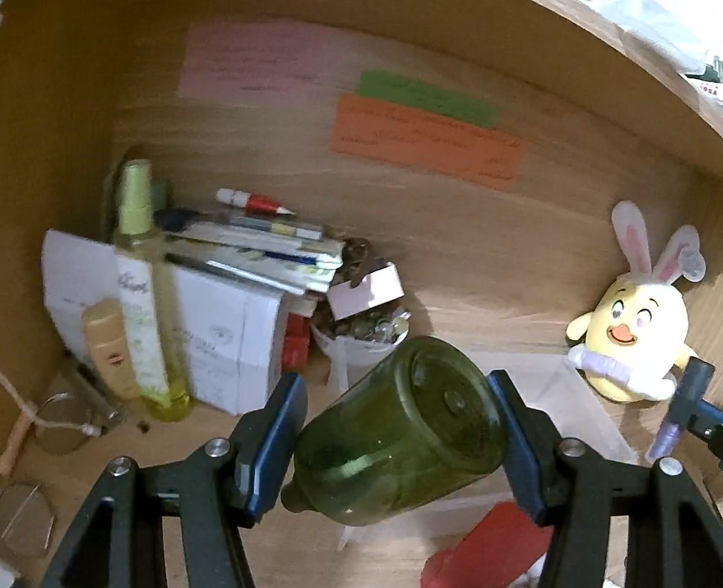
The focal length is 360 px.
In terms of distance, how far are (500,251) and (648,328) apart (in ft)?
0.739

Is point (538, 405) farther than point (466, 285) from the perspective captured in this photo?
No

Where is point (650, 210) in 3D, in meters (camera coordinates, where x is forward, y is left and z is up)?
(0.385, -0.423, 0.123)

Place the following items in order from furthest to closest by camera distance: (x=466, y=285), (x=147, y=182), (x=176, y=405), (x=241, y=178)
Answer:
(x=466, y=285) → (x=241, y=178) → (x=176, y=405) → (x=147, y=182)

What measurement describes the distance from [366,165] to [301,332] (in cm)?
18.3

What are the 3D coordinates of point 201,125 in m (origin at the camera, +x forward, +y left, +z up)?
(0.318, 0.173, 0.175)

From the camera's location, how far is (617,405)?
1.292ft

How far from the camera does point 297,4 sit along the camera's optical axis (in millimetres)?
218

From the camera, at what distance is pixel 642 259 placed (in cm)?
37.8

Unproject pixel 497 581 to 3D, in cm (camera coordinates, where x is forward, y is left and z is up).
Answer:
(16.1, -8.2, -18.8)

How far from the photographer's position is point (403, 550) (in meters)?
0.218

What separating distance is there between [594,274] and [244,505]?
0.531 m

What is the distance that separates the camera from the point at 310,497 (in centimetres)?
9.2

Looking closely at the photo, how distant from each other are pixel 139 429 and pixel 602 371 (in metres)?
0.512

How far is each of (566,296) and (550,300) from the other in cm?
2.8

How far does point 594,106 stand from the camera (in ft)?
0.920

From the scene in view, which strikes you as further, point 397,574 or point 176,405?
point 176,405

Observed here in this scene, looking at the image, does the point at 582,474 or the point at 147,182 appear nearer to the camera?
the point at 582,474

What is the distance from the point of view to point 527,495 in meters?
0.066

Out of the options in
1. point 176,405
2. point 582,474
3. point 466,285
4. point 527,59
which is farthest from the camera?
point 466,285

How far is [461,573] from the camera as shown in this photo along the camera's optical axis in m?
0.162

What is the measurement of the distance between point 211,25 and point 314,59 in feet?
0.400

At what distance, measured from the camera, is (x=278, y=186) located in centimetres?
36.1
